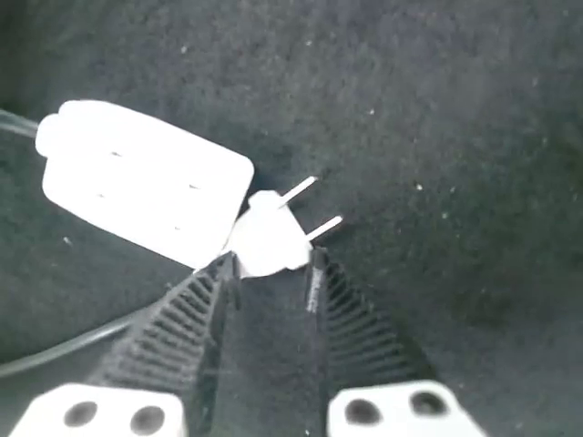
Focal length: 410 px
When the white outlet strip seen at (146, 187) and the small white two-prong plug seen at (270, 238) are slid together sideways, which edge of the small white two-prong plug seen at (270, 238) makes contact, left or right? left
If the photo were cut vertically halfway between the white outlet strip seen at (146, 187) and the small white two-prong plug seen at (270, 238), would the white outlet strip seen at (146, 187) be on the left or right piece? left
